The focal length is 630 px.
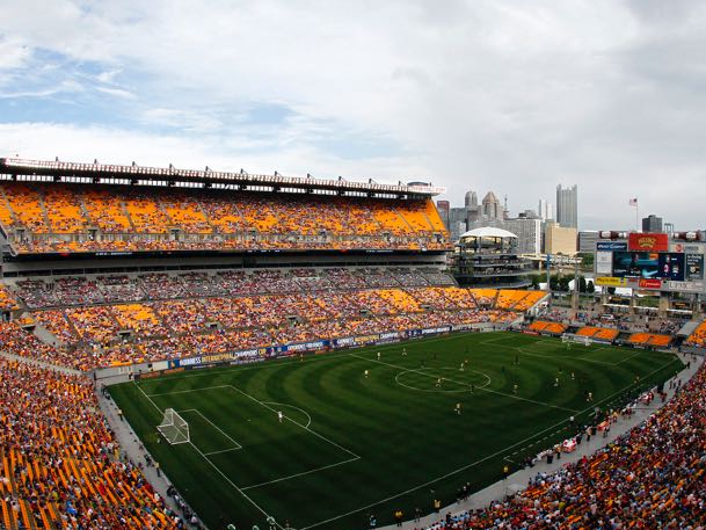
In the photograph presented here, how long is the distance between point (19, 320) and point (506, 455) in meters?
43.8

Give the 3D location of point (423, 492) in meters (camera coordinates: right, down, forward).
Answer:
(3.37, 10.81, 29.72)

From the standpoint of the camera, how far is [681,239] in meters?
67.8

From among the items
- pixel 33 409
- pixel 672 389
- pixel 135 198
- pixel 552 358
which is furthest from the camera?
pixel 135 198

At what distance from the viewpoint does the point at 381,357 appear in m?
59.9

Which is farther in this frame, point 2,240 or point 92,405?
point 2,240

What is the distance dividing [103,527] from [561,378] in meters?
38.3

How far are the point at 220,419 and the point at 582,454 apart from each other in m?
22.2

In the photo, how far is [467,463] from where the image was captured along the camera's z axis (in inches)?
1299

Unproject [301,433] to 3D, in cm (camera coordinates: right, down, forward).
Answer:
(-307, 1017, 3801)

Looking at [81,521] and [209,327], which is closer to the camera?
[81,521]

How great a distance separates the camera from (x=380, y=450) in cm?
3506

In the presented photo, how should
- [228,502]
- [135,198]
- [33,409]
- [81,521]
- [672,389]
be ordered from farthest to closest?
[135,198] → [672,389] → [33,409] → [228,502] → [81,521]

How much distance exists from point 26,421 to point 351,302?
151 ft

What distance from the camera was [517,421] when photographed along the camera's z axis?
39.9 m

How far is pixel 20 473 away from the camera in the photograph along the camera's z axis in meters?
26.9

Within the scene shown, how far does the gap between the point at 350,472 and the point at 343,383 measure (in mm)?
17936

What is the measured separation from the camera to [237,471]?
3240 cm

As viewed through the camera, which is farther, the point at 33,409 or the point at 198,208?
the point at 198,208

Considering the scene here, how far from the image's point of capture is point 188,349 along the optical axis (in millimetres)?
57395

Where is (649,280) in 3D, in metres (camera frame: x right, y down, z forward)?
(32.92, 1.69, 68.87)

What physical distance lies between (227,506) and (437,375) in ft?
89.2

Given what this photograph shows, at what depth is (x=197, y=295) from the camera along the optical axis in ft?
228
